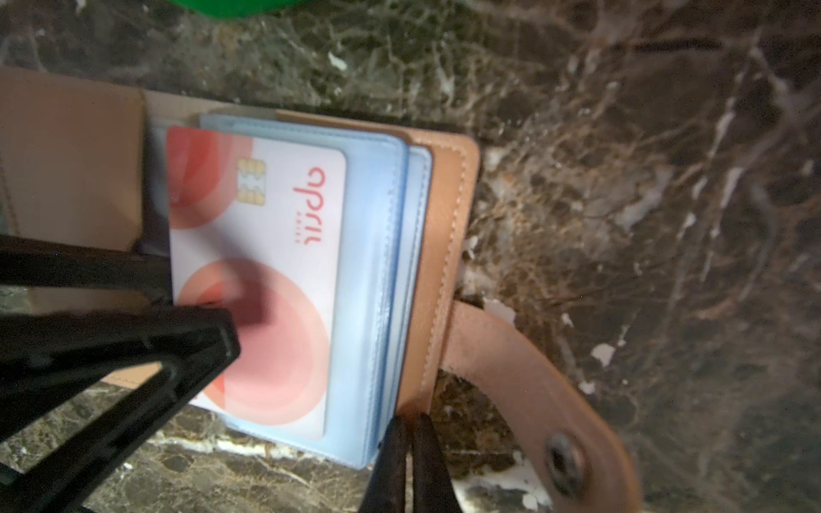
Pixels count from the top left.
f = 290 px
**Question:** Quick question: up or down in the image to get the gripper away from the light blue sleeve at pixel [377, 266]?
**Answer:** down

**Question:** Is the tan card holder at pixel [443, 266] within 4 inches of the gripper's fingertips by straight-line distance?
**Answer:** Yes

